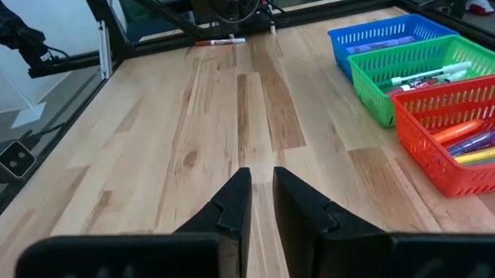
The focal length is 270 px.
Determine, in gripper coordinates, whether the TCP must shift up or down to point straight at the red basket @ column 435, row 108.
Down.
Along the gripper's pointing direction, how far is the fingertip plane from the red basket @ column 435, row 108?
19.0 cm.
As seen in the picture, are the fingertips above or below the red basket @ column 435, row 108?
Below.
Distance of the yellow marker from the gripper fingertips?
27.1 cm.
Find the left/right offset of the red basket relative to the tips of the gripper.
Right 20.8 cm.
